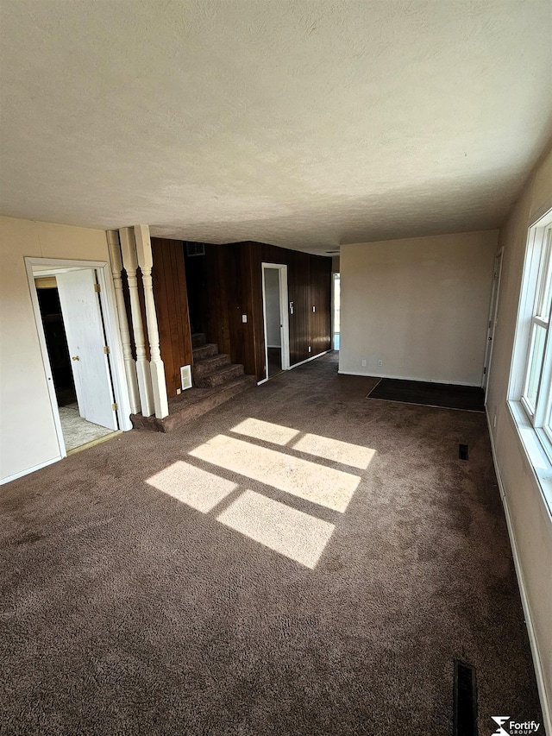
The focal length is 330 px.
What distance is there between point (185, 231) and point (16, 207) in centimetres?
187

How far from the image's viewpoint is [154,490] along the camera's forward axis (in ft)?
9.91

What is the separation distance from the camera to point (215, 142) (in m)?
1.73

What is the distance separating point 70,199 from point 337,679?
3.55 m

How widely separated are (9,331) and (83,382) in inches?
63.7

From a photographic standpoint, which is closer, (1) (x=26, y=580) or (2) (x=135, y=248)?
(1) (x=26, y=580)

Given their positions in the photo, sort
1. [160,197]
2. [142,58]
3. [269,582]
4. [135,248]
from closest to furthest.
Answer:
[142,58]
[269,582]
[160,197]
[135,248]

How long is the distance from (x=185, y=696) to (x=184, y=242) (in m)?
6.22

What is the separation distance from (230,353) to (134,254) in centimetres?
263

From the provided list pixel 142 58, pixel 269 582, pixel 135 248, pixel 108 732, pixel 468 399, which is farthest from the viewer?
pixel 468 399

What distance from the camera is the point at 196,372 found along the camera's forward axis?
17.8ft

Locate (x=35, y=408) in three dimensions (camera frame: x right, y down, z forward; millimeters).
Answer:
(-2467, 416, 3410)

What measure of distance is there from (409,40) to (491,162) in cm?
154

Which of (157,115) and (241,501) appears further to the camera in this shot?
(241,501)

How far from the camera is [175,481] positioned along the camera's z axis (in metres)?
3.14

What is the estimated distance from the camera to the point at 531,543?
1.76m

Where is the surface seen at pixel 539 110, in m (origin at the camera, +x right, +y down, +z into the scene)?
(1.23, -1.20, 1.55)

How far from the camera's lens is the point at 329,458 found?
3.46 m

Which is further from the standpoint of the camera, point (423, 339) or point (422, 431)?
point (423, 339)

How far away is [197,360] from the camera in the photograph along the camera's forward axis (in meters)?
5.68

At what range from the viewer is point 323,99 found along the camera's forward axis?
1369mm

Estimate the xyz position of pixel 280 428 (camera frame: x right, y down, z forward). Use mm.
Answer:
(61, 778, 4277)

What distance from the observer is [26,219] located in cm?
320
